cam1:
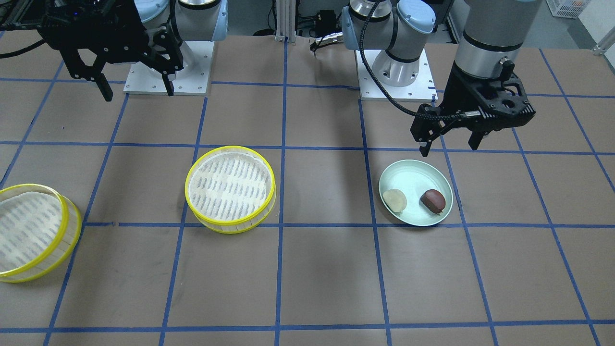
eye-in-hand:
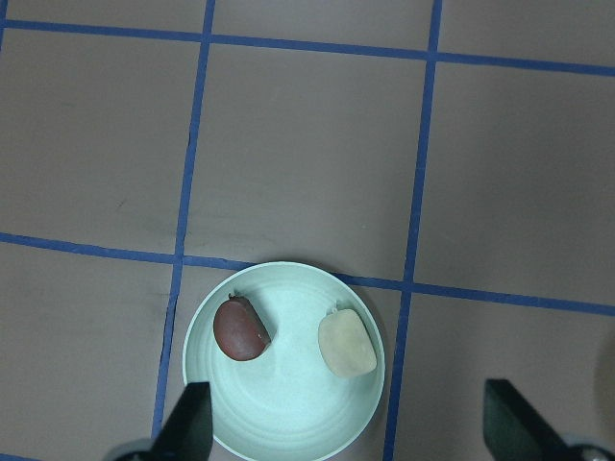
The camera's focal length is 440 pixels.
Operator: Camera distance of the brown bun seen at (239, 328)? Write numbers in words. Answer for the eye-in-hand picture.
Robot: Forty-three centimetres.
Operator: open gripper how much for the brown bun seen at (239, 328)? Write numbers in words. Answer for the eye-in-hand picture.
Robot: Five centimetres.
